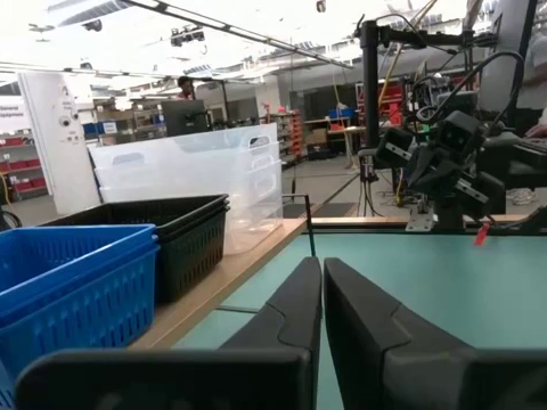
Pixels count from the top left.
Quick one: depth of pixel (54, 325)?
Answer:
Approximately 19.6 centimetres.
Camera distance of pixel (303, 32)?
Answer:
Approximately 461.7 centimetres.
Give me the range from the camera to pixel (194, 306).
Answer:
Approximately 28.9 centimetres.
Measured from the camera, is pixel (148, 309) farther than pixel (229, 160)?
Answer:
No.
